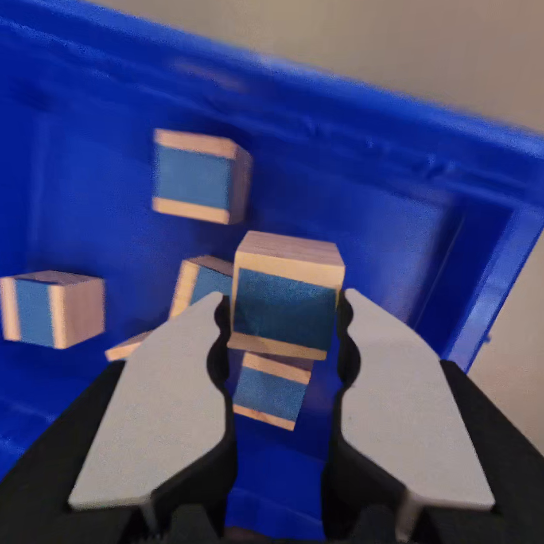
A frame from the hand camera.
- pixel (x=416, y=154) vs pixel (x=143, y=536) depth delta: 0.081 meters
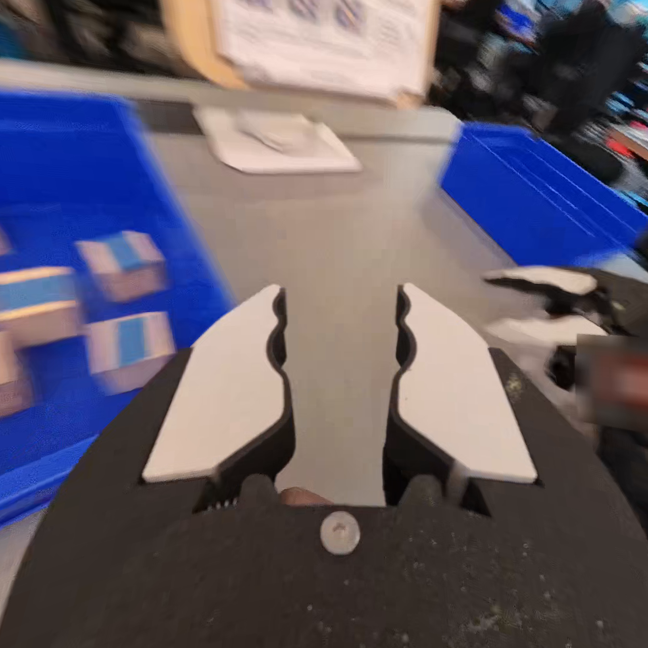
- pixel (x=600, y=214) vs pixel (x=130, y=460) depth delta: 0.449 meters
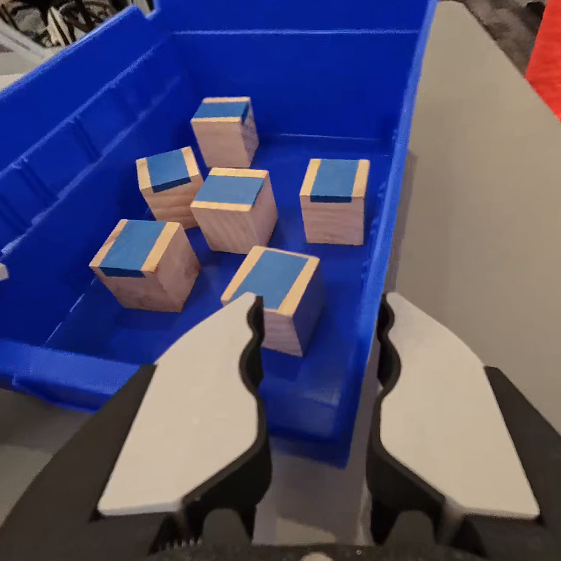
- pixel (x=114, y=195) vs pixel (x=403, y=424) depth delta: 0.206 meters
